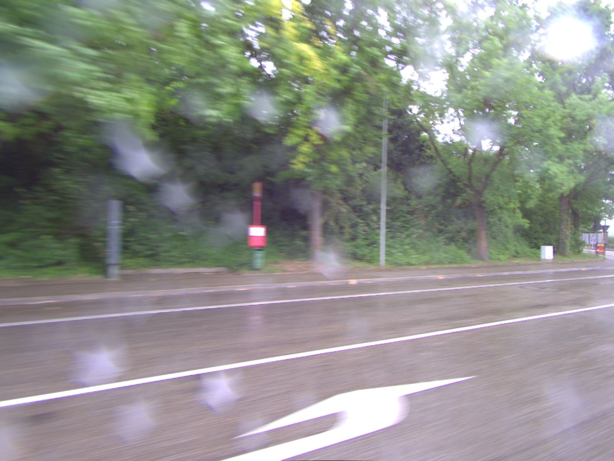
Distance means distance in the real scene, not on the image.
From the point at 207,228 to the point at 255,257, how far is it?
4588 mm

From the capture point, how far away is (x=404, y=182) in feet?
97.4

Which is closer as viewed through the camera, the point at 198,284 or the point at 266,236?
the point at 198,284

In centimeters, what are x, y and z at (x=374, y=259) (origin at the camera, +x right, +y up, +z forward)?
(315, -129, 1741)

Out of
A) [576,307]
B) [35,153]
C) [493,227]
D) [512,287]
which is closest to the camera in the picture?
[576,307]

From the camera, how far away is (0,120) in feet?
36.4

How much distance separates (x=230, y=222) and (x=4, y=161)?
10.3 meters

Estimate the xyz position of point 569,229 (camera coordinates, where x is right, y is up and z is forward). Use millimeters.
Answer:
(22476, 126, 30940)

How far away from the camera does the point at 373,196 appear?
23903 millimetres

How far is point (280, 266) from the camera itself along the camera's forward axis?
1462 cm

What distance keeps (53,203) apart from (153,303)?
4.63 metres

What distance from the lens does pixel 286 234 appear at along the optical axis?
1887cm

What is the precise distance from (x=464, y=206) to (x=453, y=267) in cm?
924

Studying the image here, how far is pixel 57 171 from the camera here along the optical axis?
1521 centimetres

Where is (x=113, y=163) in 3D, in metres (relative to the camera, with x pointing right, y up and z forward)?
(-7.59, 2.54, 15.48)

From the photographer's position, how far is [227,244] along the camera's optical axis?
16.7 m

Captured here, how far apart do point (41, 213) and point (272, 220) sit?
945 centimetres

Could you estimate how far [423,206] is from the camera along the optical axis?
25.7 meters

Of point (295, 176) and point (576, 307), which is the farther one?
point (295, 176)

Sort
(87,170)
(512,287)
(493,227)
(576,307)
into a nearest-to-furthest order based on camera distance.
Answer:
(576,307) → (512,287) → (87,170) → (493,227)

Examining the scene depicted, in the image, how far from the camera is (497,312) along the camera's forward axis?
696 centimetres

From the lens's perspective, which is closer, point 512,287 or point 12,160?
point 512,287

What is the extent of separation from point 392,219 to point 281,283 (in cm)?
1257
